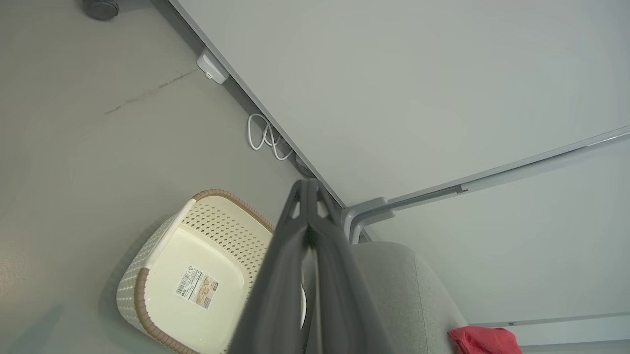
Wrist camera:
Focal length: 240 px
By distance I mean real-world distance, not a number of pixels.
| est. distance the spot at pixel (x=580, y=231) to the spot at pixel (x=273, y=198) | 109.4 centimetres. |
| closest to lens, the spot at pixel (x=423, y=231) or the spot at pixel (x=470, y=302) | The spot at pixel (x=423, y=231). |
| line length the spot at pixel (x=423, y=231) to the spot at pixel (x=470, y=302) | 64.3 centimetres. |
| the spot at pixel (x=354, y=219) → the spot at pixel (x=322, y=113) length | 50.6 centimetres. |
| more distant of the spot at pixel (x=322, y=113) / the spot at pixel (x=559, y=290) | The spot at pixel (x=559, y=290). |
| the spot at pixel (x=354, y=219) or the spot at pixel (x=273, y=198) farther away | The spot at pixel (x=354, y=219). |
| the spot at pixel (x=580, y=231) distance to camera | 82.3 centimetres. |
